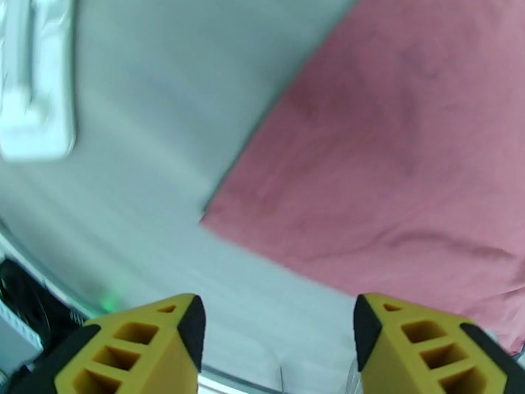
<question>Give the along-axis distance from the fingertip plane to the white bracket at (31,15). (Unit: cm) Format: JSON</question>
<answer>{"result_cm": 7.9}</answer>
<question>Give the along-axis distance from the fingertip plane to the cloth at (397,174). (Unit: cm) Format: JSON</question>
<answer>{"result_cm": 8.3}</answer>
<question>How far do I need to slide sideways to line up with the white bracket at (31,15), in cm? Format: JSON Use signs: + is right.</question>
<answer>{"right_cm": -13.2}</answer>
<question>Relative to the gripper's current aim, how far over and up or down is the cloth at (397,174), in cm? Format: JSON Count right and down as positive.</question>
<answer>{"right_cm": 6.9, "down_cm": -0.6}</answer>
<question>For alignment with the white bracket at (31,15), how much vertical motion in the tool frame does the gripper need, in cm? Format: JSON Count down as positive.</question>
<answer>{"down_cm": -10.6}</answer>
